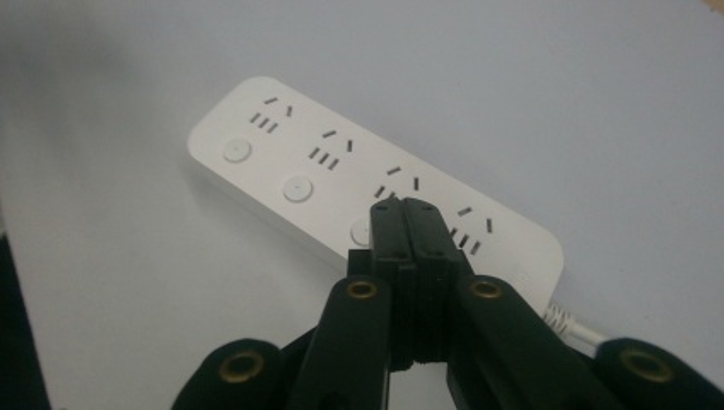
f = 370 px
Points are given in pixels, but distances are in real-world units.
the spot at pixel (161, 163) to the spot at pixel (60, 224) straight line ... 0.066m
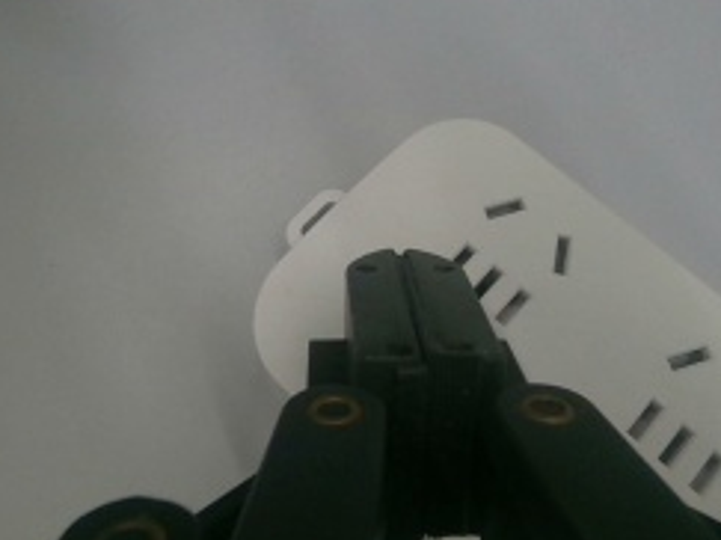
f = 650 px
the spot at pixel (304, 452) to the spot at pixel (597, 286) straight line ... 0.078m
